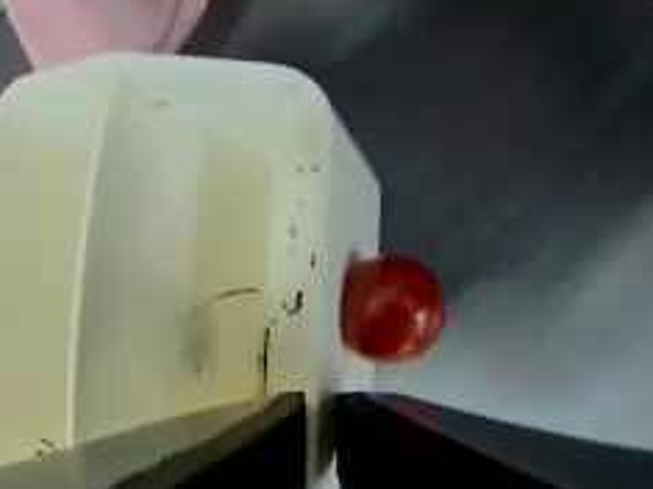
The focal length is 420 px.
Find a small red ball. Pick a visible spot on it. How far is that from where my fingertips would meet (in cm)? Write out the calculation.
Where the fingertips would meet: pixel (341, 382), depth ~ 11.0 cm
Small red ball: pixel (387, 309), depth ~ 11.9 cm
Ahead = object depth - fingertip depth = 11.9 - 11.0 = 0.9 cm
Right of the fingertips ~ 1.4 cm
Down from the fingertips ~ -1.8 cm
Straight-line distance = sqrt(ahead**2 + right**2 + down**2) = sqrt(0.9**2 + 1.4**2 + (-1.8)**2) = 2.5 cm
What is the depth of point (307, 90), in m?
0.116
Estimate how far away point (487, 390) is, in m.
0.147
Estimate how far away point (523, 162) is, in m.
0.160
